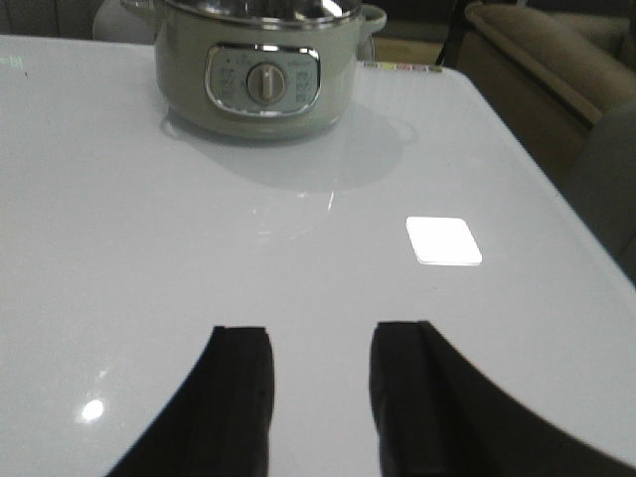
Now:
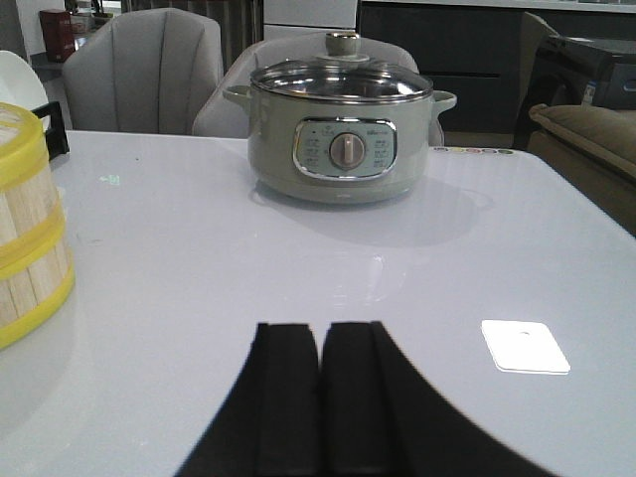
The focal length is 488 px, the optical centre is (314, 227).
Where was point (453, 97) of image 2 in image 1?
[383, 16]
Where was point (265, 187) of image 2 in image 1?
[178, 116]
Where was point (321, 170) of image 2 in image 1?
[238, 104]
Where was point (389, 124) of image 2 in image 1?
[311, 53]
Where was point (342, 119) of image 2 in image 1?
[260, 47]
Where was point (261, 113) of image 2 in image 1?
[167, 33]
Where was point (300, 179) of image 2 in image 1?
[215, 113]
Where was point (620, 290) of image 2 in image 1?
[528, 235]
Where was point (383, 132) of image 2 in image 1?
[305, 63]
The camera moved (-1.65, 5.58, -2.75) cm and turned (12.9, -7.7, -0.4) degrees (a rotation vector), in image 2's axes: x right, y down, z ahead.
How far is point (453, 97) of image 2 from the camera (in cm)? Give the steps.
In image 1: (383, 16)
Lens distortion: small
With the camera's turn undone = (383, 16) rotated by (-12.9, 7.7, 0.4) degrees = (446, 134)
Disparity in y = 134 − 97 = 37 px
Pixels from centre = 134 − 227 = -93 px
Depth = (focal length × move down − pixels from centre × move ahead) ÷ disparity = (488 × 5.58 − (-93) × (-2.75)) ÷ 37 = (2723.04 − 255.75) ÷ 37 = 2467.29 ÷ 37 = 66.7 cm
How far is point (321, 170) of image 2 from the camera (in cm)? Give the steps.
In image 1: (238, 104)
Lens distortion: small
With the camera's turn undone = (238, 104) rotated by (-12.9, 7.7, 0.4) degrees = (306, 217)
Disparity in y = 217 − 170 = 47 px
Pixels from centre = 217 − 227 = -10 px
Depth = (focal length × move down − pixels from centre × move ahead) ÷ disparity = (488 × 5.58 − (-10) × (-2.75)) ÷ 47 = (2723.04 − 27.5) ÷ 47 = 2695.54 ÷ 47 = 57.4 cm
